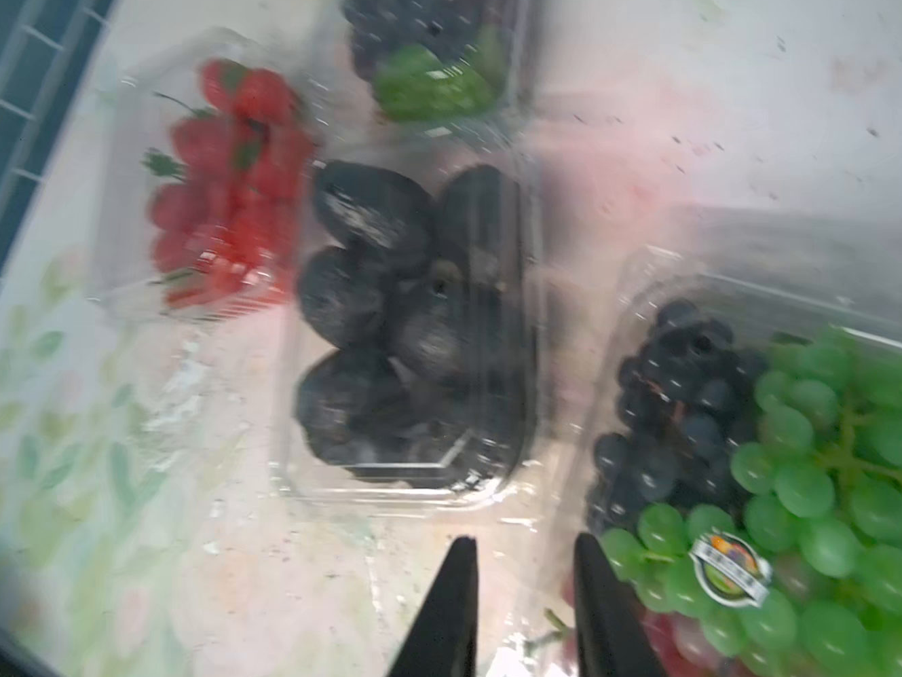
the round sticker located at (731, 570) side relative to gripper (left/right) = right
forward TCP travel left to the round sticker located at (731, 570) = 0.041 meters
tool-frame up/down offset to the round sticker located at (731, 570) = 0.064 meters down
